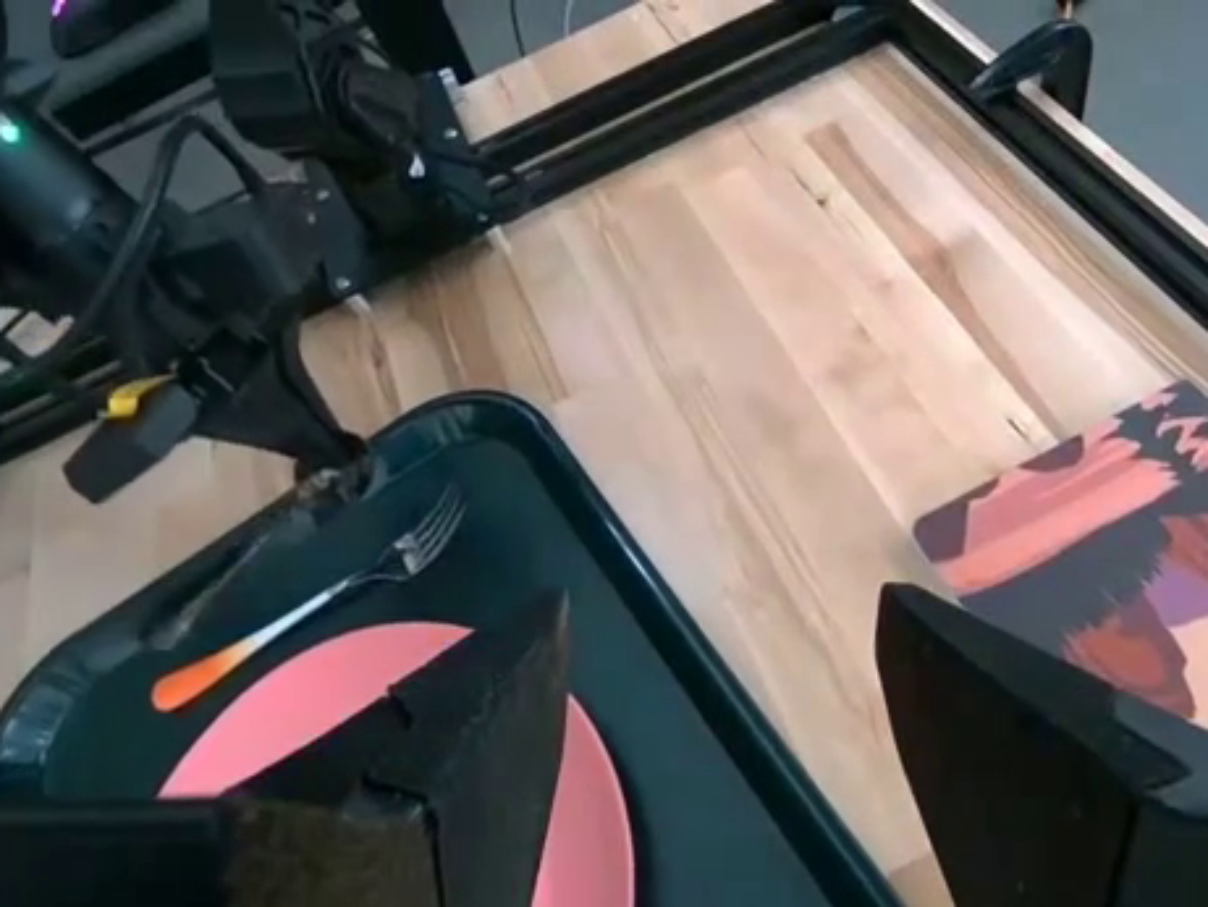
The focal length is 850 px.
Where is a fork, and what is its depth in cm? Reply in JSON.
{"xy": [412, 551], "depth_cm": 47.0}
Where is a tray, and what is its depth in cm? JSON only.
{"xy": [755, 874], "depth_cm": 34.6}
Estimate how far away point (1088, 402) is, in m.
0.42
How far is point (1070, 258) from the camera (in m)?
0.47
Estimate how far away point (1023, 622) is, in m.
0.36
